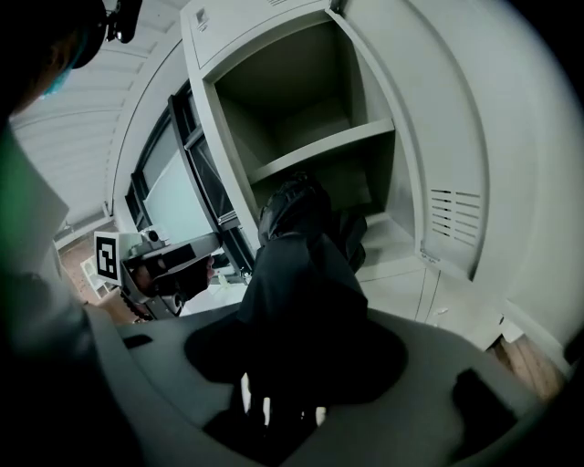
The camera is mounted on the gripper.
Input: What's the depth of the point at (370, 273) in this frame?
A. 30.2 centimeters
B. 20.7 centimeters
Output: B.
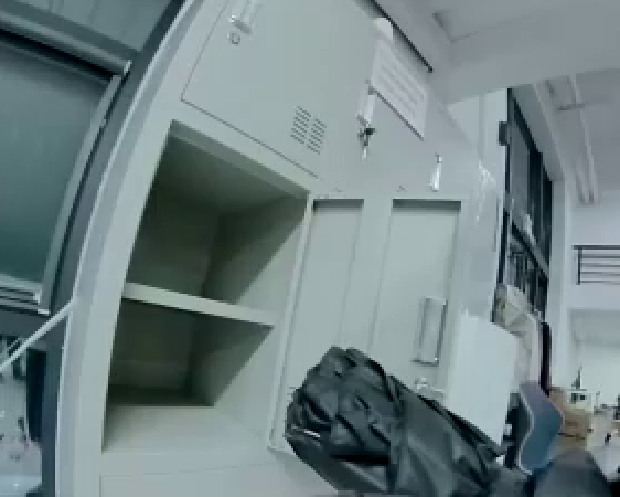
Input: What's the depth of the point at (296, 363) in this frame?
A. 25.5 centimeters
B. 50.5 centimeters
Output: B.
